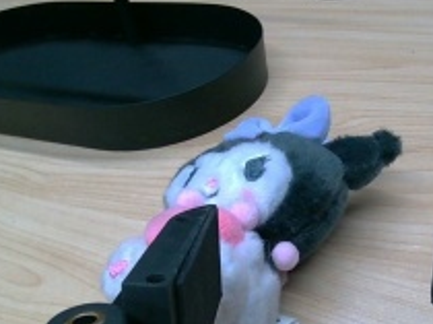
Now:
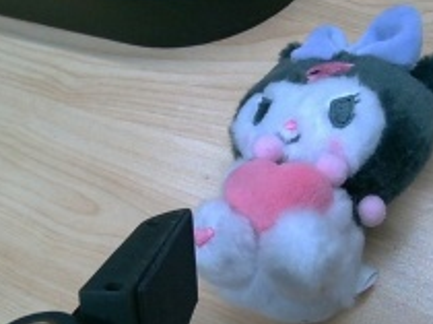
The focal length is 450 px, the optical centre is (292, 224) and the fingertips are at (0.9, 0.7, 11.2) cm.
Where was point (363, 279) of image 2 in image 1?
out of view
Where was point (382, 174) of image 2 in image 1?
[291, 220]
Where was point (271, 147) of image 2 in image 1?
[190, 197]
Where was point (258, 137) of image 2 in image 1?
[182, 192]
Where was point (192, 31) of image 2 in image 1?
[151, 136]
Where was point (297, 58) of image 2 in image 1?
[227, 139]
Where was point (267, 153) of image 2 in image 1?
[187, 203]
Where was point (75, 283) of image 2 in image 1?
out of view
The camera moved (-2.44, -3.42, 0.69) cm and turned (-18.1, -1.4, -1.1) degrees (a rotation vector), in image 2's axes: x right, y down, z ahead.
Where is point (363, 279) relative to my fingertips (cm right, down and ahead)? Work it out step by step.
Match in image 1: out of view, so can't triangulate
Estimated depth ≈ 15.7 cm
Right of the camera = (x - centre x) · depth / focal length = (363 - 292) · 15.7 / 450 = 2.5 cm
Down from the camera = (y - centre y) · depth / focal length = (279 - 224) · 15.7 / 450 = 1.9 cm
From the fingertips = (right, down, depth) - fingertips = (2.5, 1.9, 15.7) - (0.9, 0.7, 11.2) = (1.6, 1.2, 4.5) cm
Would the fingertips close on that exact spot? no
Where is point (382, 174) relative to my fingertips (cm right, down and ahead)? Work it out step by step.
Match in image 1: (291, 220)
Lens distortion: small
Corrected for the turn = (291, 220) rotated by (18.1, 1.4, 1.1) degrees = (304, 73)
Parallax in y = 73 - 174 = -101 px
Pixels from centre = 73 - 224 = -151 px
Depth = (focal length · move down - pixels from centre · move ahead) / parallax = (450 · (-3.42) - (-151) · 0.69) / (-101) = (-1539 - (-104.19)) / (-101) = -1434.81 / (-101) = 14.2 cm
Right of the camera = (x - centre x) · depth / focal length = (382 - 292) · 14.2 / 450 = 2.8 cm
Down from the camera = (y - centre y) · depth / focal length = (174 - 224) · 14.2 / 450 = -1.6 cm
From the fingertips = (right, down, depth) - fingertips = (2.8, -1.6, 14.2) - (0.9, 0.7, 11.2) = (1.9, -2.3, 3.0) cm
Would the fingertips close on that exact spot? no
